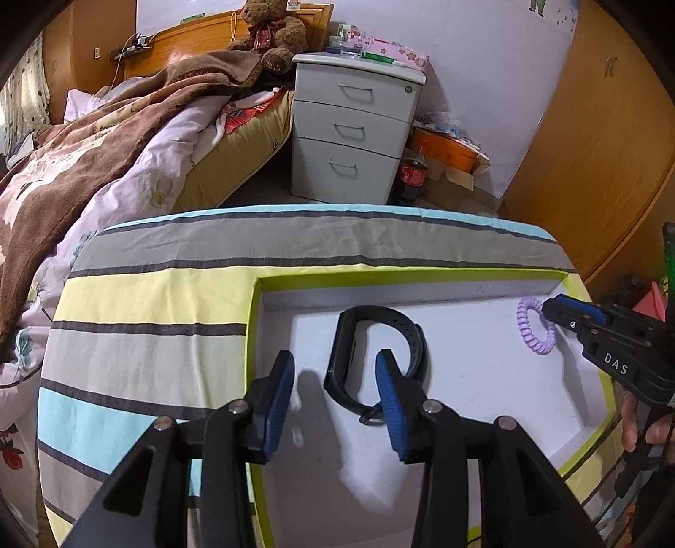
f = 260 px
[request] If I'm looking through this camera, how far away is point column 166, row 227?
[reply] approximately 7.3 inches
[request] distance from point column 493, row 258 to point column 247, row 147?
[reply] approximately 26.3 inches
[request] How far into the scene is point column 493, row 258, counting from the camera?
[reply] approximately 8.4 inches
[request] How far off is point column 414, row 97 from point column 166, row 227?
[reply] approximately 29.6 inches
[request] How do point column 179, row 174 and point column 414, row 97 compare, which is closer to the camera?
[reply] point column 179, row 174
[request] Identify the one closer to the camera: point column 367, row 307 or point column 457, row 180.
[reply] point column 367, row 307
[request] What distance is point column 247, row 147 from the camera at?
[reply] approximately 24.1 inches
